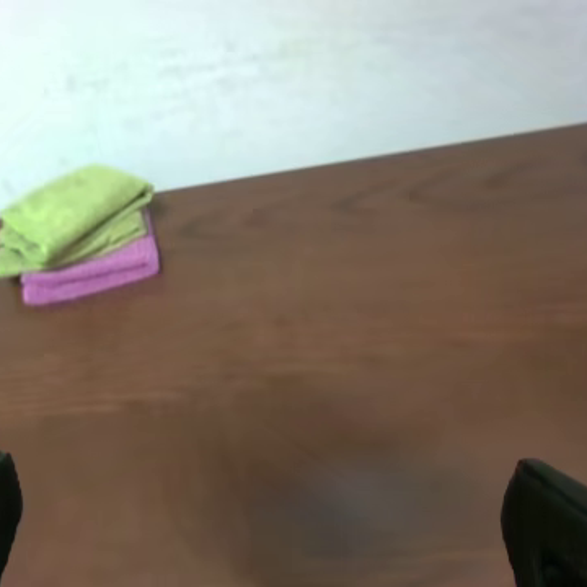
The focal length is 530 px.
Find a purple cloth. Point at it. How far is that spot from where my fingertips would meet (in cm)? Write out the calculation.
Where the fingertips would meet: at (251, 481), depth ≈ 9.5 cm
Purple cloth: at (127, 266), depth ≈ 59.2 cm
Ahead = object depth − fingertip depth = 59.2 − 9.5 = 49.7 cm
Right of the fingertips ≈ -14.3 cm
Down from the fingertips ≈ -6.5 cm
Total distance = √(ahead² + right² + down²) = √(49.7² + (-14.3)² + (-6.5)²) = 52.1 cm
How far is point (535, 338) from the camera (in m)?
0.483
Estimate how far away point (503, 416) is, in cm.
43.1
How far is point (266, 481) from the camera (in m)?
0.415
